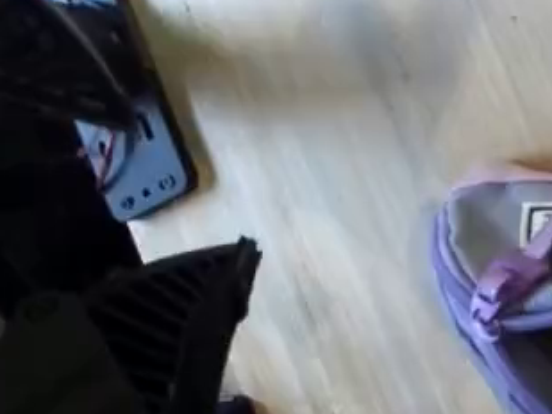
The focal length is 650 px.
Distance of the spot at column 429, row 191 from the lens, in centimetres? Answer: ~32.1 cm
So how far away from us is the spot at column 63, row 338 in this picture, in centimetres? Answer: ~14.6 cm
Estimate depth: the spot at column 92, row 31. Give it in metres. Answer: ~0.402 m
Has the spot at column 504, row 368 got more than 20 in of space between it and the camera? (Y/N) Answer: N
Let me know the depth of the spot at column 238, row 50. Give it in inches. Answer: ~15.0 in
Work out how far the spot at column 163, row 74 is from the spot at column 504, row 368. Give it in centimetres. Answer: ~28.3 cm
